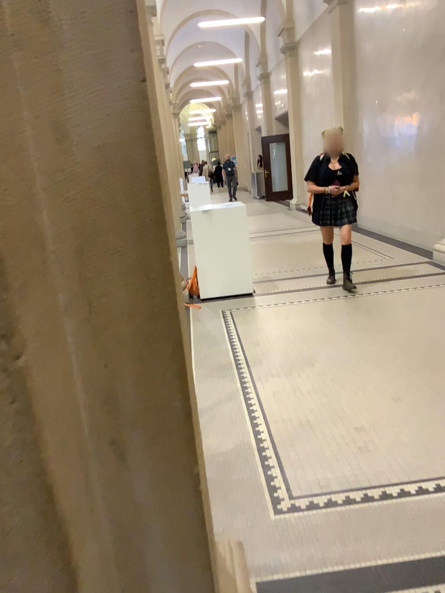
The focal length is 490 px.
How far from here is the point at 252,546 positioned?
1.90m

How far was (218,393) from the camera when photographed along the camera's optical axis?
320cm

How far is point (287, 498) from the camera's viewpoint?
2164 mm

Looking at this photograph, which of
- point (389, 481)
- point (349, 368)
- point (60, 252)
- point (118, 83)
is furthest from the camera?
point (349, 368)

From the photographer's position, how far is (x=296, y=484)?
225cm

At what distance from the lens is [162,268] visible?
799mm

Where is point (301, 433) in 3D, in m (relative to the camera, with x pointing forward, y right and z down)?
(2.65, 0.42, 0.75)

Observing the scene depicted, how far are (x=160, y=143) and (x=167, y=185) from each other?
0.07 metres

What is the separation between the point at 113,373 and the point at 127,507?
27cm

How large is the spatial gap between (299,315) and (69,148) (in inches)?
157

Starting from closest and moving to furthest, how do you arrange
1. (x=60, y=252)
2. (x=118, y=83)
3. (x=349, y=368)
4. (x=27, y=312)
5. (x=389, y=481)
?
(x=27, y=312) < (x=118, y=83) < (x=60, y=252) < (x=389, y=481) < (x=349, y=368)

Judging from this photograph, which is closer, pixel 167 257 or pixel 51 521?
pixel 51 521

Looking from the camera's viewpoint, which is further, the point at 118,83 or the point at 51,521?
the point at 118,83

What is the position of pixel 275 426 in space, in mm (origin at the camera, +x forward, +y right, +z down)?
(2740, 292, 733)

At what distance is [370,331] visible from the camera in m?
4.01

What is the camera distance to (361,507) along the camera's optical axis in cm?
207

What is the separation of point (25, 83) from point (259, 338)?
353 cm

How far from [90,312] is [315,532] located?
1.57 meters

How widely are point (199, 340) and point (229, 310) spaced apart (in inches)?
33.2

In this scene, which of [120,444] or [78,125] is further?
[120,444]

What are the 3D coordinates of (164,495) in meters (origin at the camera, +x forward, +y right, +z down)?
(0.92, -0.11, 0.38)

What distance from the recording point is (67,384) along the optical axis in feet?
2.60

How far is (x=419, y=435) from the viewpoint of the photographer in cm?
251
